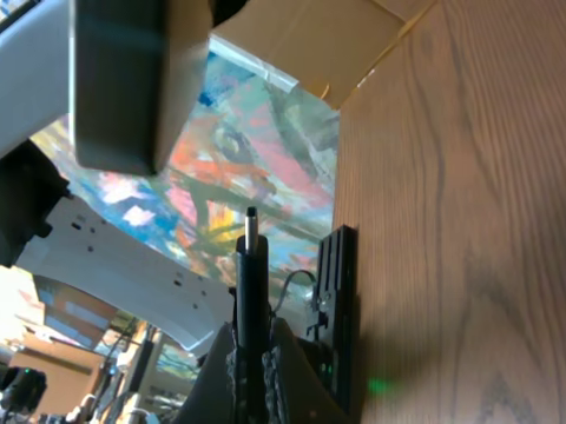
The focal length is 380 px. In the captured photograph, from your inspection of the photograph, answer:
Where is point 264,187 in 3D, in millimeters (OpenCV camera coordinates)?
(-55, -69, 1099)

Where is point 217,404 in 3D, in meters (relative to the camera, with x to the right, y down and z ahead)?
(-0.011, 0.032, 0.062)

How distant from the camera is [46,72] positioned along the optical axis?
0.203 meters

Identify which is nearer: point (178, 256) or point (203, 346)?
point (203, 346)

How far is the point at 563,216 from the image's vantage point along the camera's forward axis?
1.030 ft

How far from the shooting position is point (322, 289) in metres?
0.534

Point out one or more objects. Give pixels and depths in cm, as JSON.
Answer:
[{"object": "charger", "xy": [251, 240], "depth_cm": 8.4}]

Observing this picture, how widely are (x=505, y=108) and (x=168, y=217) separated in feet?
3.534

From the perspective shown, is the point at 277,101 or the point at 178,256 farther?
the point at 178,256

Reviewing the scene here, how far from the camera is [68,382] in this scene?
3358mm

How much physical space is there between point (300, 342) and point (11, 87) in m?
0.383

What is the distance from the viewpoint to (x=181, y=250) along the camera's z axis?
1.430 m

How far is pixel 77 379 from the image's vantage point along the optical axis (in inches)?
133.55

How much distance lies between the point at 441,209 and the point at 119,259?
1.097ft

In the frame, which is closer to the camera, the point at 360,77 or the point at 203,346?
the point at 203,346

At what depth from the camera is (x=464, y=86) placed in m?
0.487

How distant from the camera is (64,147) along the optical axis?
1087 mm

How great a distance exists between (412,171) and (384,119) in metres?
0.156
